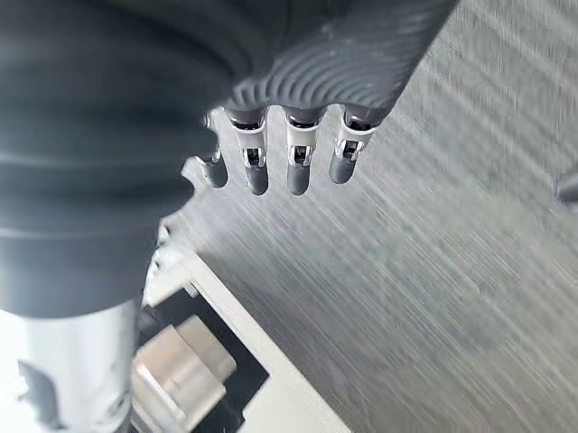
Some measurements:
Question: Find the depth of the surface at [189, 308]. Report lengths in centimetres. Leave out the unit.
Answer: 119.5

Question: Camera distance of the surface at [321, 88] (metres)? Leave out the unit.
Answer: 0.083

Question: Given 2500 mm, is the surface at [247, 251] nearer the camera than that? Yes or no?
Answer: yes

